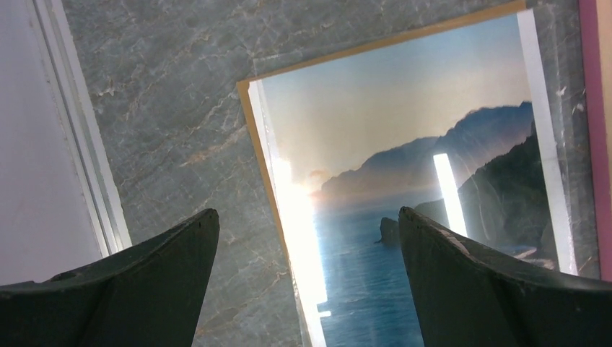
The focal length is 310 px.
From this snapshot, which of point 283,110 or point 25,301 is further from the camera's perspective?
point 283,110

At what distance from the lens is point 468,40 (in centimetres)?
31.5

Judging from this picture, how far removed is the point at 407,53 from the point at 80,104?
0.37 m

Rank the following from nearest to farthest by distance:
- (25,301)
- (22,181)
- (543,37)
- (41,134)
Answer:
(25,301) < (543,37) < (22,181) < (41,134)

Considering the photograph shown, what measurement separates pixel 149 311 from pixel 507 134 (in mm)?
352

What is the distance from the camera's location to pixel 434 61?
1.047 feet

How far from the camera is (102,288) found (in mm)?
65

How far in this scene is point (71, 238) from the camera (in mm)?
386

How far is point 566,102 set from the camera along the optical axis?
0.32 metres

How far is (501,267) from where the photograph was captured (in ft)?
0.25

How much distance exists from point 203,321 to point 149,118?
9.65 inches

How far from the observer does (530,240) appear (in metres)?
0.33

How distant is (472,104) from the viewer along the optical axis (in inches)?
12.61

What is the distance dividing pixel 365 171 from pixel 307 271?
0.13m

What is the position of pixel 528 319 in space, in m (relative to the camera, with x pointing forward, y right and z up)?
(0.060, 0.042, -0.028)

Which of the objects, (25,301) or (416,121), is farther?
(416,121)

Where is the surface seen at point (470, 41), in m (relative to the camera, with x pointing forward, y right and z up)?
(0.315, 0.162, 0.135)
